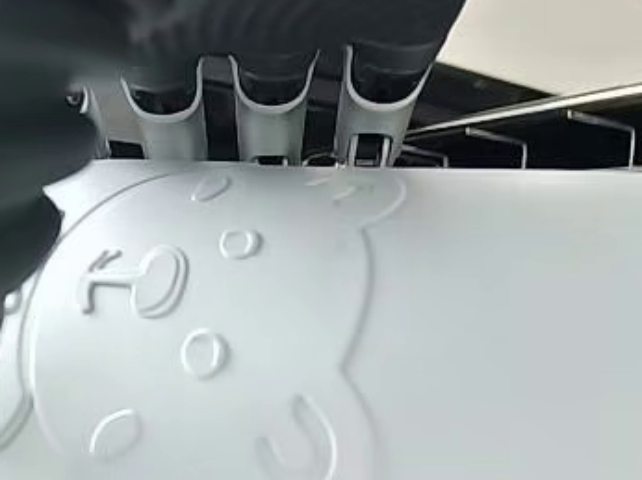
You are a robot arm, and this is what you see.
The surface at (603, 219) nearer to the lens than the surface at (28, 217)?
Nope
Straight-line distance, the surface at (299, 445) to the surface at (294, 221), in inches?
Approximately 1.4 inches
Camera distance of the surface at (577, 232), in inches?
Approximately 3.4 inches
